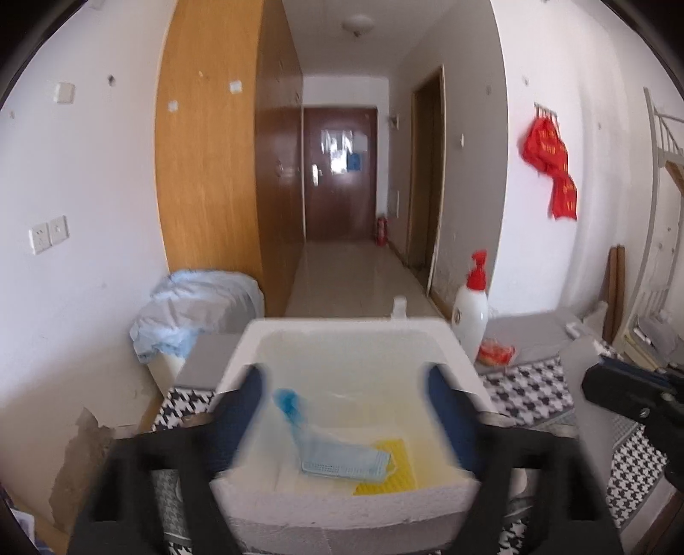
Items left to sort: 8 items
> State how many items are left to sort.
There are 8 items left to sort.
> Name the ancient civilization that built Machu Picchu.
The Inca
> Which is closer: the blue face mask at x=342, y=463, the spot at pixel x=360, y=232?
blue face mask at x=342, y=463
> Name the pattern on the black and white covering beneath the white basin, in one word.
Houndstooth
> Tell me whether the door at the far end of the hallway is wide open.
No, the door at the end of the hallway is closed.
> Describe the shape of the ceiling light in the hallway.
The ceiling light is round.
